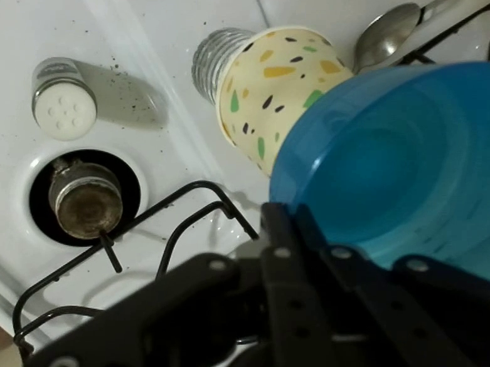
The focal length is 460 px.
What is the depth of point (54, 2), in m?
0.35
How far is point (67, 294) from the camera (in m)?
0.47
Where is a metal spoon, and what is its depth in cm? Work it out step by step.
Position in the image: (386, 32)
Opposite edges: (370, 23), (396, 49)
Size in pixels = sqrt((396 - 370)**2 + (49 - 23)**2) = 37 px
Real size ~ 3.3 cm
Depth = focal length * real size / size in pixels = 460 * 3.3 / 37 = 41.0 cm
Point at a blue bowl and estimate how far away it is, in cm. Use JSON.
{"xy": [425, 155], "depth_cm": 20.0}
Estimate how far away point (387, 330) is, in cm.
8.9
